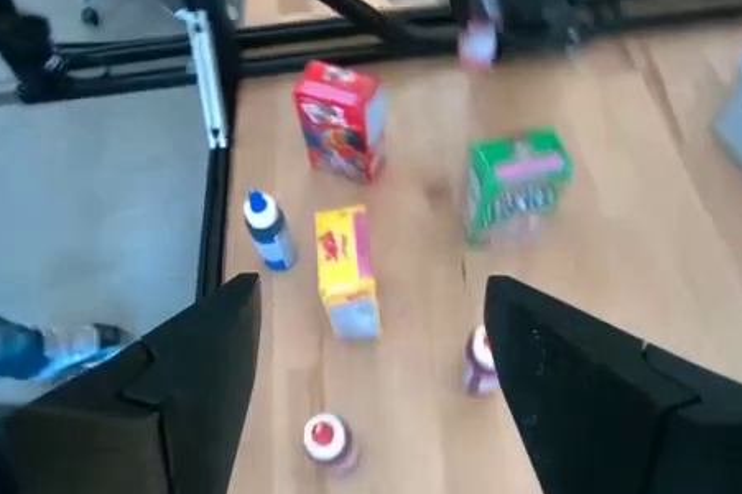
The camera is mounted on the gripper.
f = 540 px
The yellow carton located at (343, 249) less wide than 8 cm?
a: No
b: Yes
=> b: Yes
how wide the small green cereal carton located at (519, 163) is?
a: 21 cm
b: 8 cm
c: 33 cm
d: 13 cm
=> b: 8 cm
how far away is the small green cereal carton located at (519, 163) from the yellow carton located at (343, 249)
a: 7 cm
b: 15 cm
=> b: 15 cm
